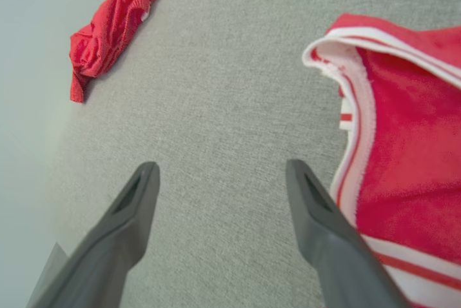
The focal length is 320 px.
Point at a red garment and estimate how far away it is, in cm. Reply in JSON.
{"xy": [99, 41], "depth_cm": 40.9}
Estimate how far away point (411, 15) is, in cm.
18.1
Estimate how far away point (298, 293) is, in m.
0.174
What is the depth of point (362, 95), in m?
0.127
